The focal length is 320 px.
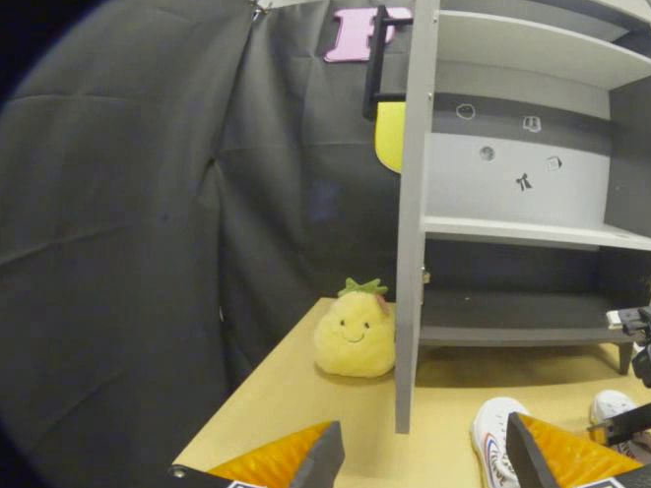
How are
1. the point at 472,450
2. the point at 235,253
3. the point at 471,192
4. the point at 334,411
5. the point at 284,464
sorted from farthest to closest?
the point at 235,253, the point at 471,192, the point at 334,411, the point at 472,450, the point at 284,464

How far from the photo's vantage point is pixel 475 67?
0.62 m

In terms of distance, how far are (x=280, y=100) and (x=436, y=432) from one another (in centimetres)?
105.6

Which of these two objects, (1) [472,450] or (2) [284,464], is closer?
(2) [284,464]

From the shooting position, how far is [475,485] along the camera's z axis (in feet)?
0.92

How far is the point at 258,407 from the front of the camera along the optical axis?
533 millimetres

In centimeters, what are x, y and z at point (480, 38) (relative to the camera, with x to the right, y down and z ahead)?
(28.3, -53.9, 49.9)

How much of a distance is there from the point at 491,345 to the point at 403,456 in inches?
10.83

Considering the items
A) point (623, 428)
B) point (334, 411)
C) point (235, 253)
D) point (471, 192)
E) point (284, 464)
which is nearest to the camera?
point (284, 464)

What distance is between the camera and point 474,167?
2.262 feet

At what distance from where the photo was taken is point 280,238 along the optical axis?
0.99 m

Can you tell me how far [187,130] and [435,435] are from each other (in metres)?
1.07

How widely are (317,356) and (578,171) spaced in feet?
2.67

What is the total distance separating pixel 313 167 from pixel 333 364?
2.059 feet

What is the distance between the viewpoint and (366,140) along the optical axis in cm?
85.9

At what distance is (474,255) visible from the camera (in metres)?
0.72

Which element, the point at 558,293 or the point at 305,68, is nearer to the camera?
the point at 558,293

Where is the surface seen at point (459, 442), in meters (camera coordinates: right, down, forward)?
(0.188, 0.363, 0.375)

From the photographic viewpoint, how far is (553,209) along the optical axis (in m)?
0.64

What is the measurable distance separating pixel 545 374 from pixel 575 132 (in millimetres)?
696

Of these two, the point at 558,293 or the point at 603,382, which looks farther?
the point at 558,293

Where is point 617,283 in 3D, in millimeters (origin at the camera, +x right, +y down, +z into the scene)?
(664, 94, 490)

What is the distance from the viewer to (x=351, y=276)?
3.156ft
